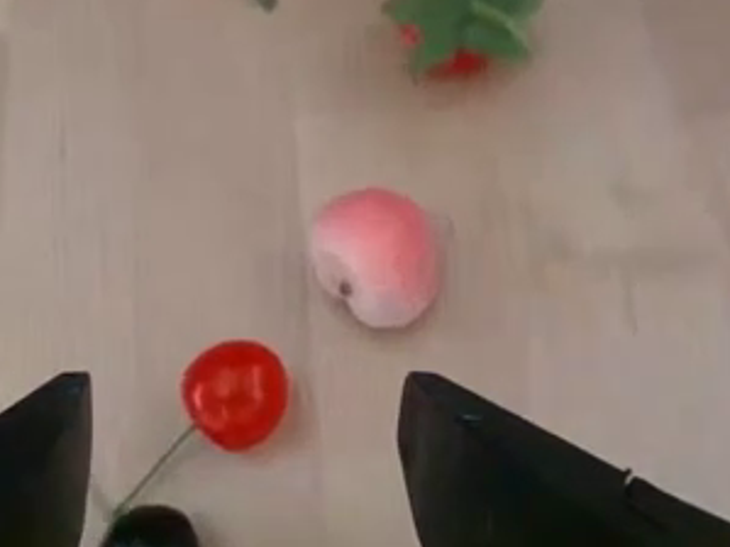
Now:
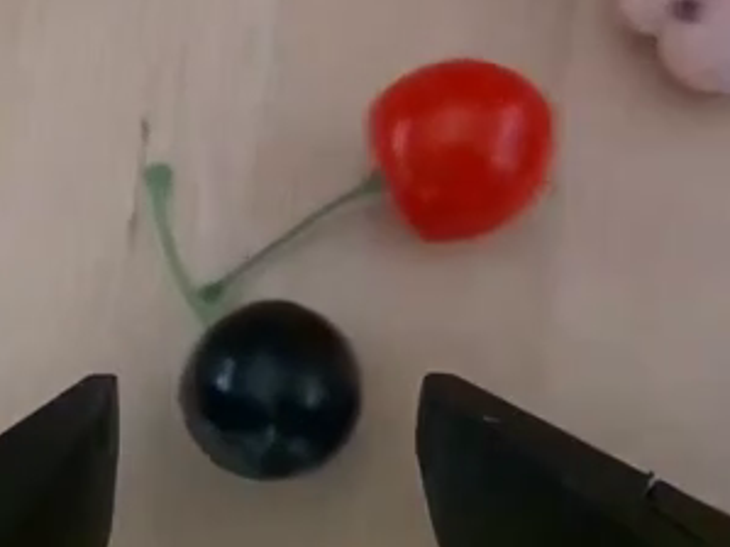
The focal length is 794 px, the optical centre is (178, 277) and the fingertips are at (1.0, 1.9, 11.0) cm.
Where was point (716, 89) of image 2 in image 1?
[379, 326]
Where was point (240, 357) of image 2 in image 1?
[124, 546]
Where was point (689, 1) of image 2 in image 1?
[343, 283]
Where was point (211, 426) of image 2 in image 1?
out of view
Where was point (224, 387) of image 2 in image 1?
out of view
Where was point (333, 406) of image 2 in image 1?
out of view
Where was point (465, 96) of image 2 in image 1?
[229, 364]
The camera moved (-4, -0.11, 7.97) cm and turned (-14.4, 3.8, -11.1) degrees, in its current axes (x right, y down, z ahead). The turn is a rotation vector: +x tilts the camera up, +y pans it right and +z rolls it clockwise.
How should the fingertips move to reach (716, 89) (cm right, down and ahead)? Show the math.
Match in image 1: (379, 326)
Lens distortion: small
With the camera's turn undone = (379, 326) rotated by (14.4, -3.8, 11.1) degrees = (332, 159)
Shift in x = 332 − 716 = -384 px
Pixels from centre = 332 − 178 = 154 px
Depth = (focal length × move right − pixels from centre × move ahead) / shift = (794 × (-4) − 154 × 7.97) / (-384) = (-3176 − 1227.38) / (-384) = -4403.38 / (-384) = 11.5 cm
Right of the camera = (x − centre x) × depth / focal length = (716 − 178) × 11.5 / 794 = 7.8 cm
Down from the camera = (y − centre y) × depth / focal length = (89 − 277) × 11.5 / 794 = -2.7 cm
From the fingertips = (right, down, depth) − fingertips = (7.8, -2.7, 11.5) − (1.0, 1.9, 11.0) = (6.8, -4.6, 0.5) cm
Would closing now pinch that exact spot? no
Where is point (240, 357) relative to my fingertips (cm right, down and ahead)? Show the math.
Match in image 1: (124, 546)
Lens distortion: small
With the camera's turn undone = (124, 546) rotated by (14.4, -3.8, 11.1) degrees = (45, 320)
Shift in x = 45 − 240 = -195 px
Pixels from centre = 45 − 178 = -133 px
Depth = (focal length × move right − pixels from centre × move ahead) / shift = (794 × (-4) − (-133) × 7.97) / (-195) = (-3176 − (-1060.01)) / (-195) = -2115.99 / (-195) = 10.9 cm
Right of the camera = (x − centre x) × depth / focal length = (240 − 178) × 10.9 / 794 = 0.9 cm
Down from the camera = (y − centre y) × depth / focal length = (357 − 277) × 10.9 / 794 = 1.1 cm
From the fingertips = (right, down, depth) − fingertips = (0.9, 1.1, 10.9) − (1.0, 1.9, 11.0) = (-0.1, -0.8, -0.1) cm
Would closing now pinch that exact spot? yes
